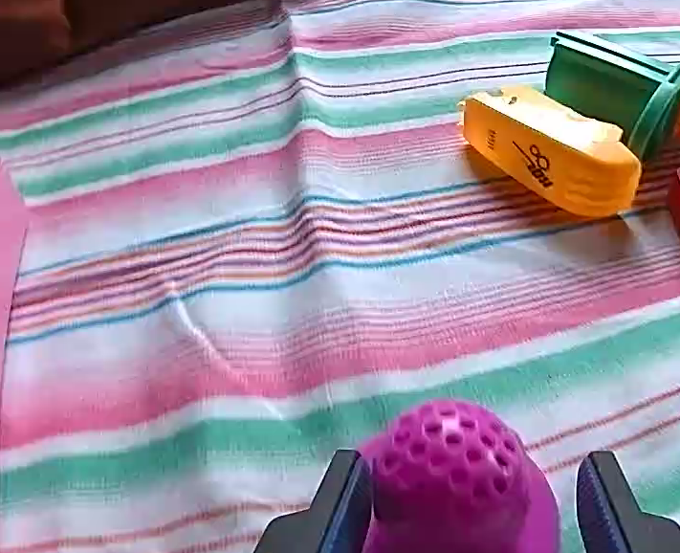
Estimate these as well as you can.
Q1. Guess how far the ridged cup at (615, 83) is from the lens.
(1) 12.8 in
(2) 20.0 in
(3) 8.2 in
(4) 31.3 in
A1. 3

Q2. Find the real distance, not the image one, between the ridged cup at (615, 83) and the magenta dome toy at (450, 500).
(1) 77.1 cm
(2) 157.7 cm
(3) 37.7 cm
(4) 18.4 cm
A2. 4

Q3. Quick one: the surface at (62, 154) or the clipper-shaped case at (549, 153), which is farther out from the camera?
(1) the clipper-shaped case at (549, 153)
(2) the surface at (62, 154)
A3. 2

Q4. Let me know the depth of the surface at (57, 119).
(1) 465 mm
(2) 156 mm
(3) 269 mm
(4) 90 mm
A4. 3

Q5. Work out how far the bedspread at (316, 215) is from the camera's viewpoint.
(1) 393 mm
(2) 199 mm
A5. 2

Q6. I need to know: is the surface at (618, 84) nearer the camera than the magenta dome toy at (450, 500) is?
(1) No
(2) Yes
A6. 1

